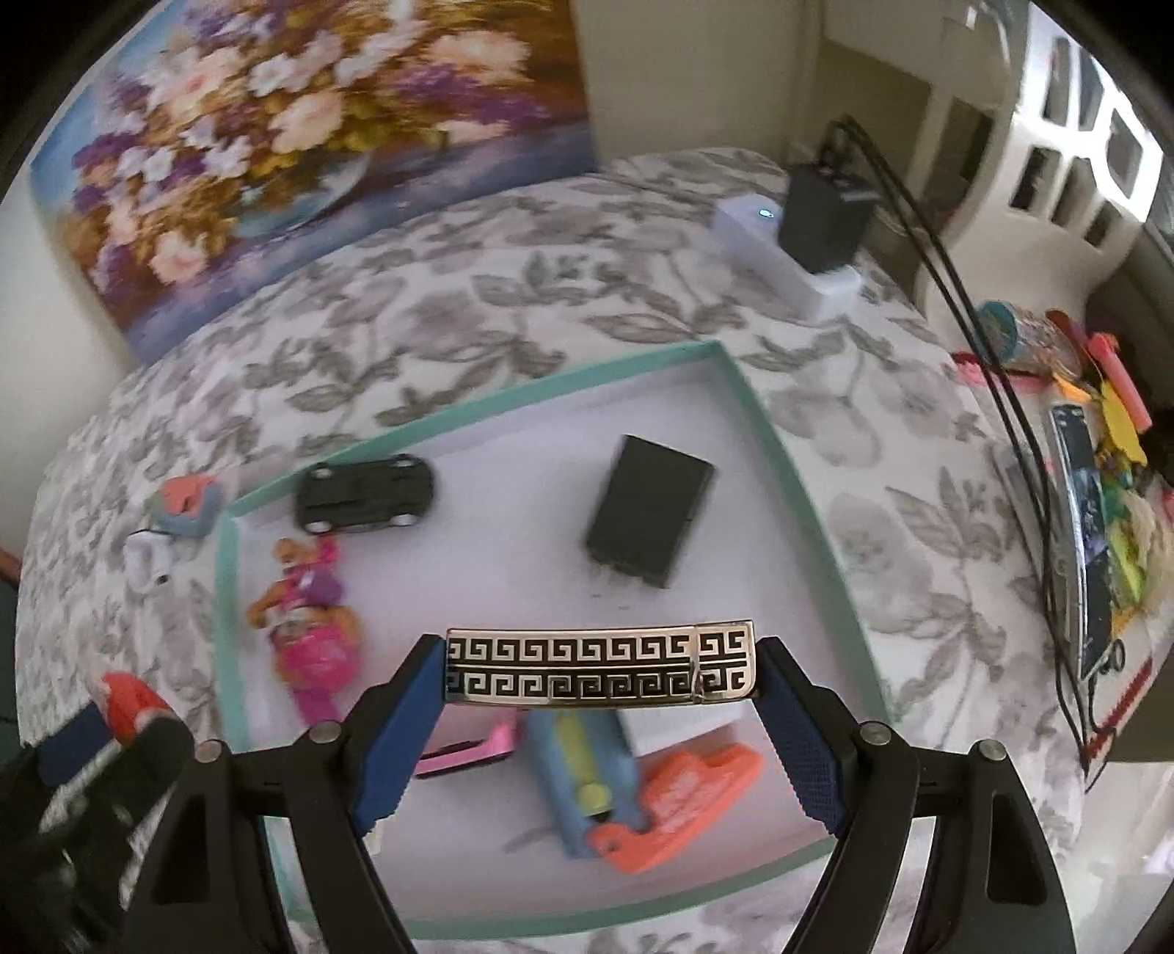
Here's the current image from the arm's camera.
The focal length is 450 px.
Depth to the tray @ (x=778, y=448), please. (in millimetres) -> 183
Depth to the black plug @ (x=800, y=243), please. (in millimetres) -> 216
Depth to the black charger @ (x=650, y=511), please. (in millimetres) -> 175
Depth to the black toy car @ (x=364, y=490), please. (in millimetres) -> 193
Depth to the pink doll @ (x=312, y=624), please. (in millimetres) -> 165
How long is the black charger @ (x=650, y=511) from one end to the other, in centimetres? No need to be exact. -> 5
